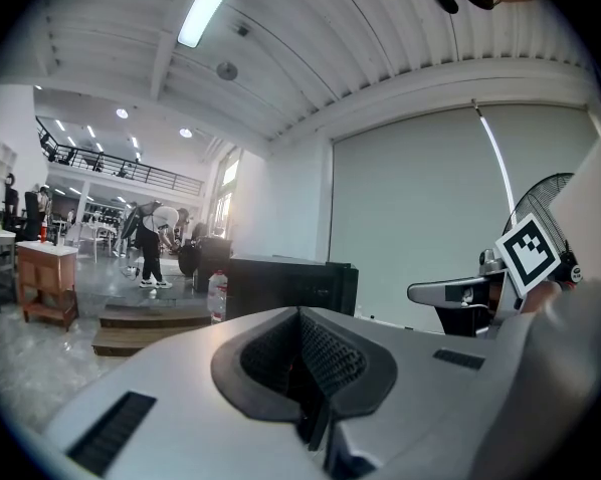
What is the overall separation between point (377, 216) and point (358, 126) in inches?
49.25

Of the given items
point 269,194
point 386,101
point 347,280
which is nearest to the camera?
point 347,280

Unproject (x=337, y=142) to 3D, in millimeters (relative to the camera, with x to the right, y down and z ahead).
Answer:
(536, -1419, 1942)

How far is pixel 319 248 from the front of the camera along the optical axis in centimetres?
171.8

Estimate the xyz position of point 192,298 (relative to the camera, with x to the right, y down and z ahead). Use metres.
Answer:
(-1.597, 0.888, 1.915)

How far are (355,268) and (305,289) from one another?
191 mm

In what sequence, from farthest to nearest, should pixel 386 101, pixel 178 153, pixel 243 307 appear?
pixel 178 153 > pixel 386 101 > pixel 243 307

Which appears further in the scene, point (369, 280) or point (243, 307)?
point (369, 280)

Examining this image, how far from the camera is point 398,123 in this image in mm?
1355

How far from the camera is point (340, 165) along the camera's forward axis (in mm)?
1870

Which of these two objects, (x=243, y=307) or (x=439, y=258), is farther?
(x=439, y=258)

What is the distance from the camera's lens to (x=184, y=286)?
7.491 feet

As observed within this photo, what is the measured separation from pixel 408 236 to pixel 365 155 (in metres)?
1.10

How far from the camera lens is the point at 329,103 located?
5.402ft

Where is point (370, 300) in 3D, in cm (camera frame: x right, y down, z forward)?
(71.4, 62.8, 143.7)

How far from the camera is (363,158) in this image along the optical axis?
165.5 cm

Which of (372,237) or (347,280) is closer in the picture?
(347,280)

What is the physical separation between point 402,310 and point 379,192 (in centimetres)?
122.4

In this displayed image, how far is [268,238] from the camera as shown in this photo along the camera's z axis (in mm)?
2313

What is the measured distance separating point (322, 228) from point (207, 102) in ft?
8.24

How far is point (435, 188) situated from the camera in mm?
1114

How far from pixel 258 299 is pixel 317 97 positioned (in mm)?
2383

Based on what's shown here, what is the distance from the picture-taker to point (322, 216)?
1764 millimetres
